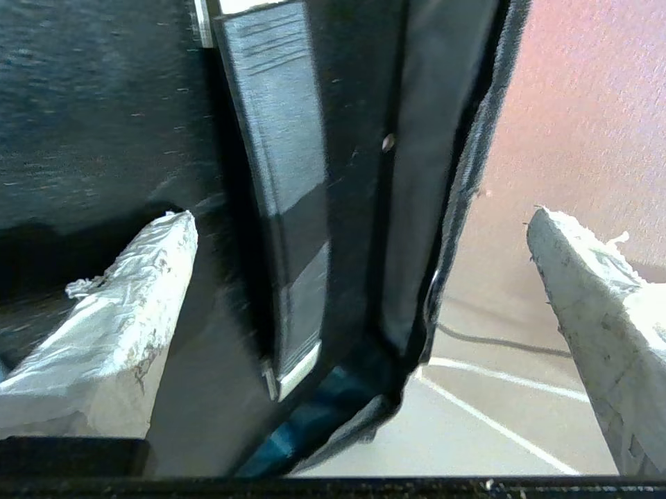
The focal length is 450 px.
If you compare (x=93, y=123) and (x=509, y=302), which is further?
(x=509, y=302)

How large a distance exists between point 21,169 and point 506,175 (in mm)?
397

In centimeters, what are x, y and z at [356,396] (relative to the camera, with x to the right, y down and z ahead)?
(1.5, 9.5, 28.9)

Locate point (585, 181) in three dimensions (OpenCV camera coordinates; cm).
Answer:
(21.0, -5.6, 37.3)

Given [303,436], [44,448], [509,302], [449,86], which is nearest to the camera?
[44,448]

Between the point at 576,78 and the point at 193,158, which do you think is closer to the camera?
the point at 193,158

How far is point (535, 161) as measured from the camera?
0.39m

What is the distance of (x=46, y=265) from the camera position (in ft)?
0.37

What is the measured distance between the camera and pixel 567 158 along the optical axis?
0.37 metres

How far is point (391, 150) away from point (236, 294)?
0.10 m

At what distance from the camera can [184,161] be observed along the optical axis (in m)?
0.14

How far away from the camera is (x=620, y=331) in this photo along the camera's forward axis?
86mm

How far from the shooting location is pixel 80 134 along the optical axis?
10.8 cm

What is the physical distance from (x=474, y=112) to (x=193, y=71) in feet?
0.33

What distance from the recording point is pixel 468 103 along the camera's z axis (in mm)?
167

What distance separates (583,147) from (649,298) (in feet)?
1.04

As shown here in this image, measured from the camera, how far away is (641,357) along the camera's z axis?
8.0 cm

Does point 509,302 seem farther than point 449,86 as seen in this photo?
Yes

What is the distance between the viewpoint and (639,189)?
1.134 feet

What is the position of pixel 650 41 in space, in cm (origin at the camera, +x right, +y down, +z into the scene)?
(21.1, -13.8, 29.8)

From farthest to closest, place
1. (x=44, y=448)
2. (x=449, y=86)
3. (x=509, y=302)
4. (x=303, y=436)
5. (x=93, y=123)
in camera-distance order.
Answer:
1. (x=509, y=302)
2. (x=303, y=436)
3. (x=449, y=86)
4. (x=93, y=123)
5. (x=44, y=448)

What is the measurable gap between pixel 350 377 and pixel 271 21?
22.3 centimetres

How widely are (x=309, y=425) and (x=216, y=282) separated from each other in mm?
143
